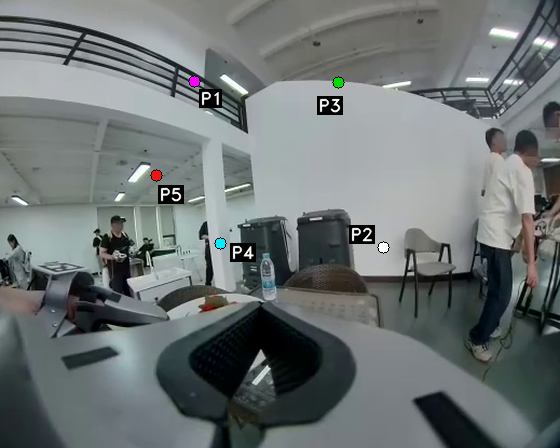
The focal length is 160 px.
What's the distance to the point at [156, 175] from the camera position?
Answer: Roughly 3.1 m from the viewpoint.
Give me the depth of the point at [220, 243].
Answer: The depth is 2.1 m.
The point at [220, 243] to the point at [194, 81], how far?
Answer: Approximately 2.7 m.
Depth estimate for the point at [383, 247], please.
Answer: Its depth is about 2.1 m.
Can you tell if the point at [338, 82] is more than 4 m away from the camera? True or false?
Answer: False.
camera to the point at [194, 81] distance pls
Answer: 2.0 m from the camera.
